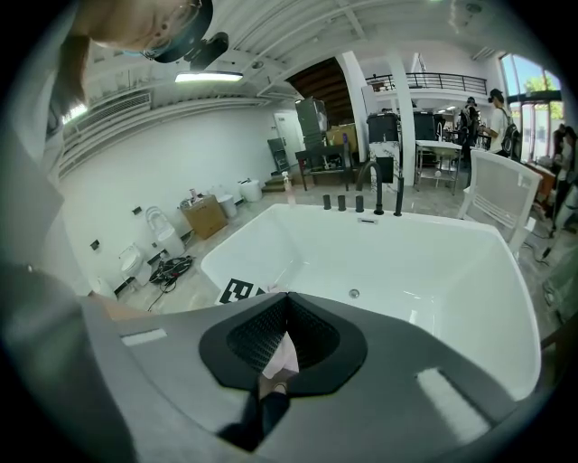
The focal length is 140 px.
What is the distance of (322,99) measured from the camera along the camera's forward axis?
115.09 inches

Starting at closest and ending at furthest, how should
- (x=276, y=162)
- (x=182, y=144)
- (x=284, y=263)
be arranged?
(x=284, y=263) → (x=182, y=144) → (x=276, y=162)

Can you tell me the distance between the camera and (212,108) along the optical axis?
2.289 metres

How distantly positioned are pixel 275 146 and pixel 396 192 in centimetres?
360.2

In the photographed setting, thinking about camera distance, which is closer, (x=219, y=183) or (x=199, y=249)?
(x=199, y=249)

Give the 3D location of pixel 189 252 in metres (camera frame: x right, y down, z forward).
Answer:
(-1.729, 0.461, 2.008)

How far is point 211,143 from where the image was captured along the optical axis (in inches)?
104.45

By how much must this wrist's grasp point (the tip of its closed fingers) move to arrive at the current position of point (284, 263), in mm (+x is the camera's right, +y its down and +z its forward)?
(-33, 240, 931)

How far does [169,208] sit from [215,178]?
1.234 metres

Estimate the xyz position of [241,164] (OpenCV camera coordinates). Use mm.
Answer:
(-1303, -1659, 3377)

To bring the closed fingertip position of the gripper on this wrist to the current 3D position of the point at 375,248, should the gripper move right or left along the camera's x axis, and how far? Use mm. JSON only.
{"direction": "right", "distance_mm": 497}

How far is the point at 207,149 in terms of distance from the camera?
261.4 centimetres

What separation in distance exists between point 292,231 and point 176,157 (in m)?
2.971

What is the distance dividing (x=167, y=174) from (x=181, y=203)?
724 mm

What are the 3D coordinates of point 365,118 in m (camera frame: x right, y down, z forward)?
(1.807, -2.591, 2.524)

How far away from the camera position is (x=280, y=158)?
4162 mm

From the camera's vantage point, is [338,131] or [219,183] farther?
[219,183]

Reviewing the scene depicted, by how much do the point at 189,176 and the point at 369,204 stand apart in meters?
3.472

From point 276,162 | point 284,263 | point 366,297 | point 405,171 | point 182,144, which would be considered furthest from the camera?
point 276,162

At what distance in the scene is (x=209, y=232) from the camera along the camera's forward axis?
2.288 metres

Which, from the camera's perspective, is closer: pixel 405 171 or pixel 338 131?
pixel 405 171

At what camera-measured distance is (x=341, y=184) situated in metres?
2.759

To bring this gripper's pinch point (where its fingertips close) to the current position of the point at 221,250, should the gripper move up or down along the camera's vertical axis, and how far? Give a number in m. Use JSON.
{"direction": "down", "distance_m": 0.091}

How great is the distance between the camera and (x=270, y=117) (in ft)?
12.377

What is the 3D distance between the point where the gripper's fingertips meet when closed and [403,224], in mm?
739

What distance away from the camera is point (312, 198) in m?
2.574

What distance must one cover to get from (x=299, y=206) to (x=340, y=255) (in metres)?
0.444
